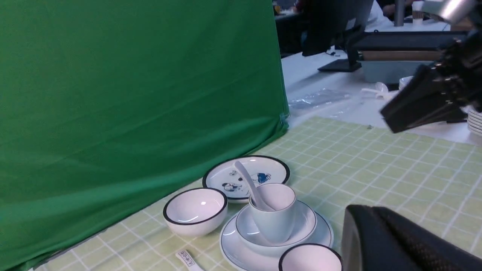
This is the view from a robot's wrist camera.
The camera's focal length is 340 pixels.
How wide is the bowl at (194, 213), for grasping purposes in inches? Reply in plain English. Looks like 4.4 inches.
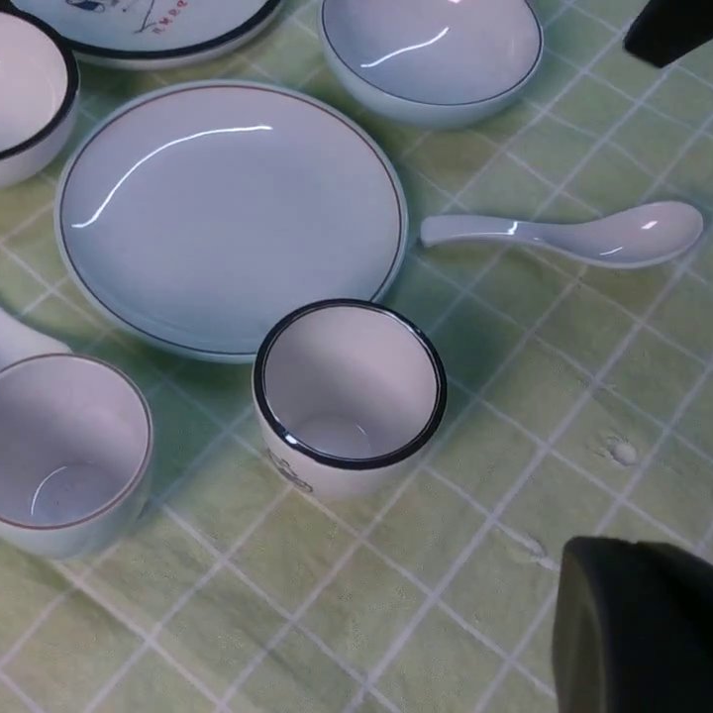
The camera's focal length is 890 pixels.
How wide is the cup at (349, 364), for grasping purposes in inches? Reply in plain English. Looks like 3.0 inches.
